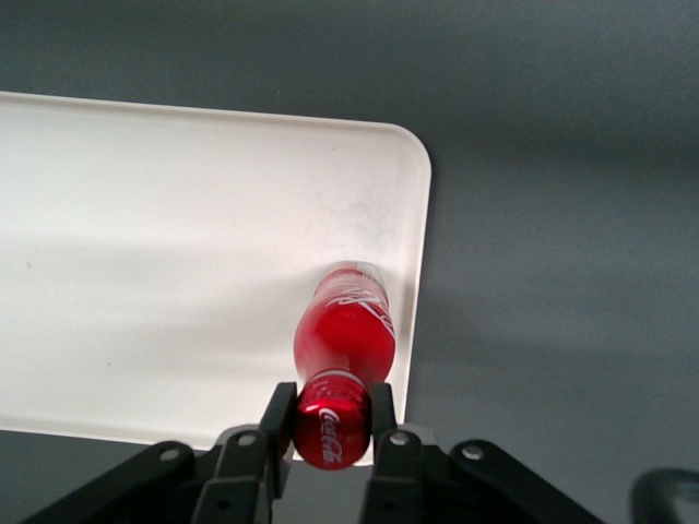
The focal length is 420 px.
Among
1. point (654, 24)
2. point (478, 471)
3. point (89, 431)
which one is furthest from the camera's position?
point (89, 431)

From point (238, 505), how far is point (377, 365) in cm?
10.5

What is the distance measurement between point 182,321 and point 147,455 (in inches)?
9.66

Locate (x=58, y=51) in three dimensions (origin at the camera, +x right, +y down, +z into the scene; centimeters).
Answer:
(-21.6, -15.4, 30.4)

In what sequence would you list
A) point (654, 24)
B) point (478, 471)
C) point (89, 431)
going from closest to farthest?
point (478, 471)
point (654, 24)
point (89, 431)

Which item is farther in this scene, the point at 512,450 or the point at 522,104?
the point at 512,450

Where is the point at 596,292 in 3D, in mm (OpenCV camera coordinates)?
(186, 23, 321)

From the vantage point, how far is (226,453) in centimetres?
10.3

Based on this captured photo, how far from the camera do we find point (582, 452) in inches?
13.42

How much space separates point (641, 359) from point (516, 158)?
0.19 m

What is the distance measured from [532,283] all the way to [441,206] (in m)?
0.09

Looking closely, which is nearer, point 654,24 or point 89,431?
point 654,24

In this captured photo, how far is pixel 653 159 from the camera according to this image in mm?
306

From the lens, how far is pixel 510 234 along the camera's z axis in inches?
12.46

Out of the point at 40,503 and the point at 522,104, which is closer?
the point at 522,104

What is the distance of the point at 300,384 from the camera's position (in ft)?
1.08

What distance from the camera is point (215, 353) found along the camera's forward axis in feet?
1.10

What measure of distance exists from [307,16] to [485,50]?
129 mm

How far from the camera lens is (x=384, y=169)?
0.31 m

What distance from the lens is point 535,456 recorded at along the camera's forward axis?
0.34 meters

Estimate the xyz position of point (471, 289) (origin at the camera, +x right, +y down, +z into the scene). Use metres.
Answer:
(0.090, 0.021, 0.323)

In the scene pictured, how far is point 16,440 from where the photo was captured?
35.0 centimetres

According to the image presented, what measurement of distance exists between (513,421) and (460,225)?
166mm
